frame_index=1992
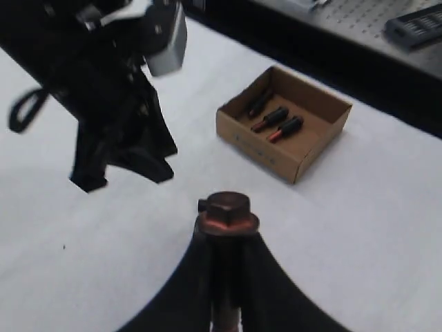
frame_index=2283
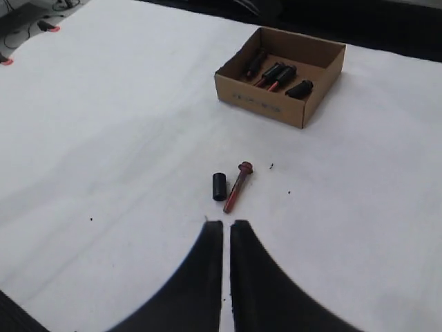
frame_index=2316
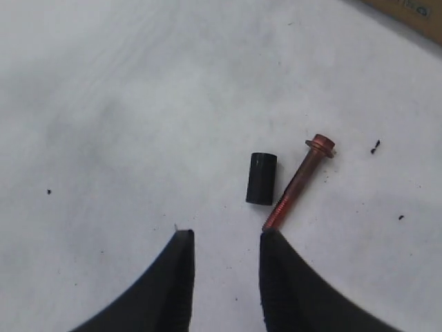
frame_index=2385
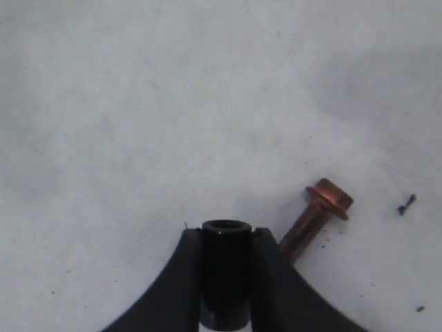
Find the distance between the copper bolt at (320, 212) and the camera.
About 14.8 centimeters from the camera.
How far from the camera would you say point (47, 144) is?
The depth is 16.2 centimeters.
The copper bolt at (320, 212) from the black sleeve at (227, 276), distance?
Looks like 6.4 centimeters.
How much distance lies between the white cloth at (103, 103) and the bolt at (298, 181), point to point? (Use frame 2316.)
roughly 16.7 centimeters
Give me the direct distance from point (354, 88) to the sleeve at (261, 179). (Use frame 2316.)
9.1 centimeters
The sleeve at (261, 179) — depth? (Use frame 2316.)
Estimated at 22.4 centimeters.
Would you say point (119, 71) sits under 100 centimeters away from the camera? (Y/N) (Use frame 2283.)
Y.
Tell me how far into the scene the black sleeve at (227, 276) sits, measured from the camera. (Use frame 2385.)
About 10.0 centimeters.
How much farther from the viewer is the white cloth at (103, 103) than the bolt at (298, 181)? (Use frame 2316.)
Around 5.2 centimeters deeper.
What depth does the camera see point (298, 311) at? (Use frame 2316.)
About 6.7 centimeters.
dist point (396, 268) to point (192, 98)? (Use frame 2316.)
Around 17.9 centimeters.
